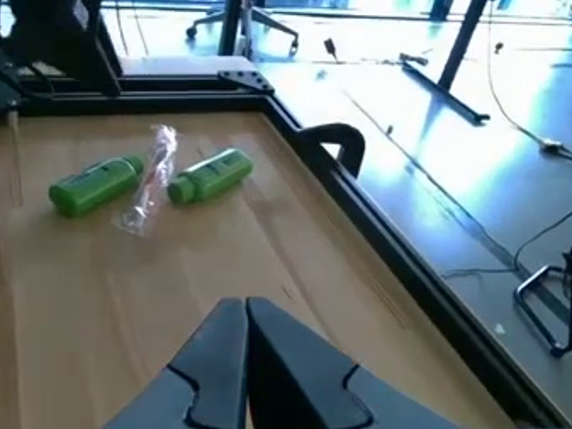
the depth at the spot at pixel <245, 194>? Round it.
0.56 m
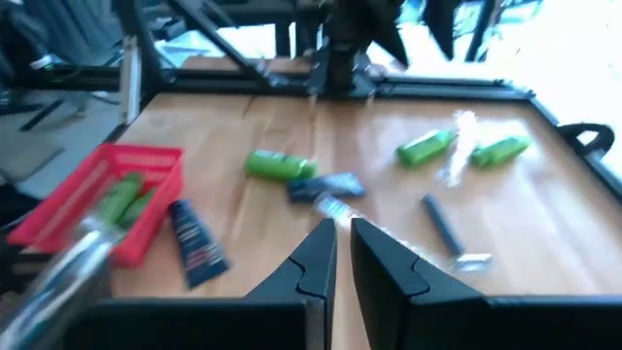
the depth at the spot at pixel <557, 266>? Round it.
0.35 m
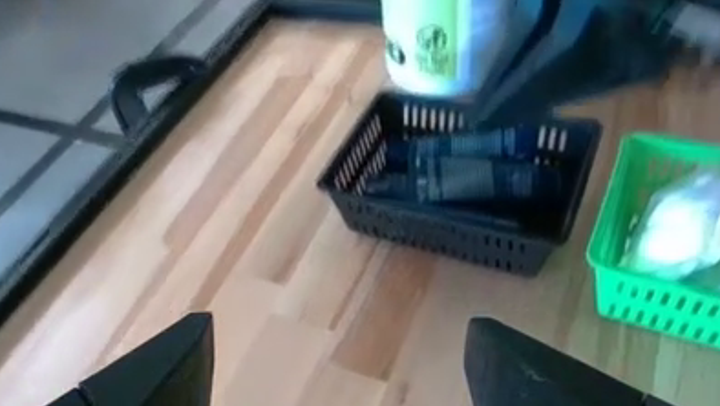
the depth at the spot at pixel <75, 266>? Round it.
0.44 m
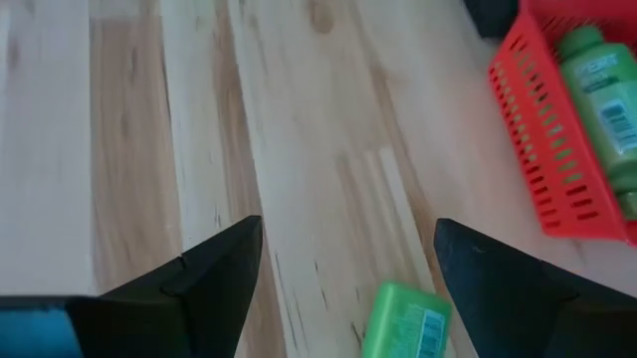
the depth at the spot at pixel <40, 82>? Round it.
0.19 m
